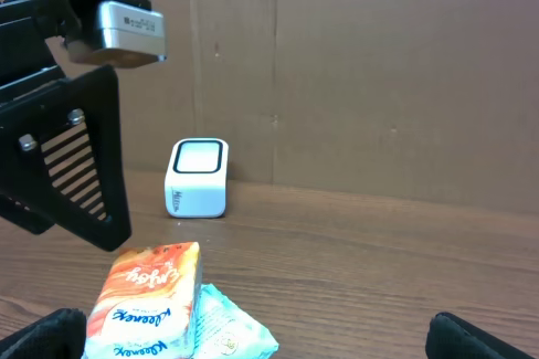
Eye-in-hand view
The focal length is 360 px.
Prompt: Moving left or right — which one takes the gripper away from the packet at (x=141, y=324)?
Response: right

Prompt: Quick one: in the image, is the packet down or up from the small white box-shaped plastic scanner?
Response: down

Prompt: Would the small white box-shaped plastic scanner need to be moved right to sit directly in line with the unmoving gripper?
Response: yes

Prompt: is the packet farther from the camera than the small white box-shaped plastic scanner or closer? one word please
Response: closer

